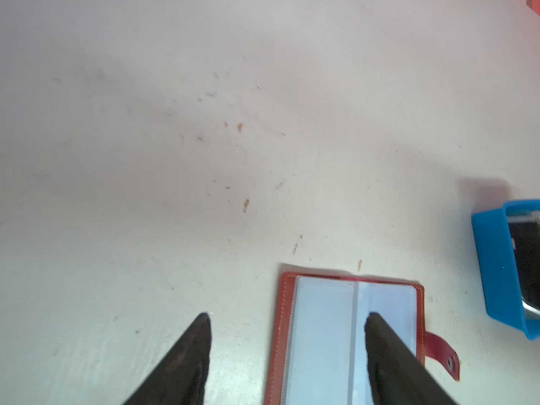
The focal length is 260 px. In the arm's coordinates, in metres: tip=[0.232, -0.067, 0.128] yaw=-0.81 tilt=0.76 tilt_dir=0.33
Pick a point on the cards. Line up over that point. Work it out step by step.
Cards: pixel (532, 260)
Spot straight below the gripper: (228, 284)
Error right in the image ~ 0.318 m
Error up in the image ~ 0.011 m
Image right, in the arm's axes = (cos(yaw), sin(yaw)) = (cos(-0.81), sin(-0.81)) = (0.689, -0.724)
Image up, in the arm's axes = (-sin(yaw), cos(yaw)) = (0.724, 0.689)
Move = error right * image right + error up * image up = 0.318 * (0.689, -0.724) + 0.011 * (0.724, 0.689) = (0.227, -0.223) m
Target = tip + move = (0.232, -0.067) + (0.227, -0.223) = (0.459, -0.290) m
Length of the move = sqrt(0.227**2 + (-0.223)**2) = 0.318 m
Lined up already (within 0.02 m)? 0.318 >= 0.02, so no
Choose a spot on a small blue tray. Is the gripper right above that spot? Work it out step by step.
Small blue tray: pixel (492, 260)
Spot straight below the gripper: (228, 284)
Error right in the image ~ 0.287 m
Error up in the image ~ 0.011 m
Image right, in the arm's axes = (cos(yaw), sin(yaw)) = (cos(-0.81), sin(-0.81)) = (0.689, -0.724)
Image up, in the arm's axes = (-sin(yaw), cos(yaw)) = (0.724, 0.689)
Move = error right * image right + error up * image up = 0.287 * (0.689, -0.724) + 0.011 * (0.724, 0.689) = (0.206, -0.200) m
Target = tip + move = (0.232, -0.067) + (0.206, -0.200) = (0.438, -0.267) m
Length of the move = sqrt(0.206**2 + (-0.200)**2) = 0.287 m
Lined up (within 0.02 m)? 0.287 >= 0.02, so no
